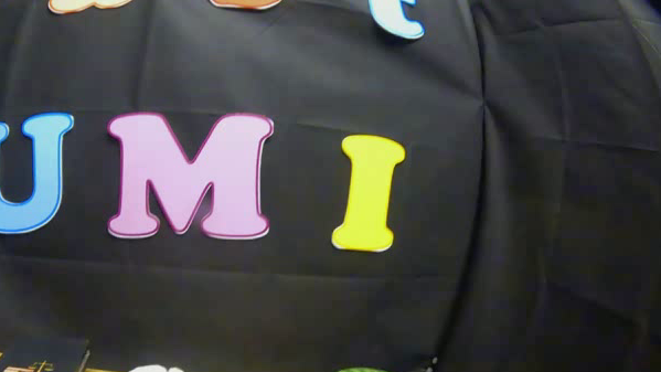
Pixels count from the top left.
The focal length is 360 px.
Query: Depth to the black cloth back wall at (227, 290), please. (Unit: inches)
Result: 29.7 inches
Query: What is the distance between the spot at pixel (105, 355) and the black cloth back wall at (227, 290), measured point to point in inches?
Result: 14.6 inches
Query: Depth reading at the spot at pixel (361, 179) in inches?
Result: 34.0 inches
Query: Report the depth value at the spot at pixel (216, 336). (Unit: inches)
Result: 29.2 inches
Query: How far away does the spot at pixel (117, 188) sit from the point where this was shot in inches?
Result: 26.8 inches
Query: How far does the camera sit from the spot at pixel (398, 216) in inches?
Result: 35.7 inches
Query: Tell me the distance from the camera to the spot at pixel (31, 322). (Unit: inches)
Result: 23.0 inches
